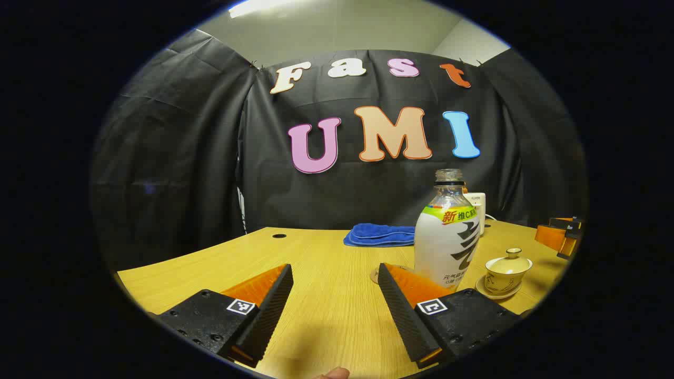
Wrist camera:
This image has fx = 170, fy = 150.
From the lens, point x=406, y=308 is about 6 centimeters away.
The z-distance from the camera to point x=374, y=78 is 71 centimeters.
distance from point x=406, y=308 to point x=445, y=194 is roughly 13 centimeters
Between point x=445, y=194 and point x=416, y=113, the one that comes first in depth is point x=445, y=194.
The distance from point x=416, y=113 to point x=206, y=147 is 109 centimeters.
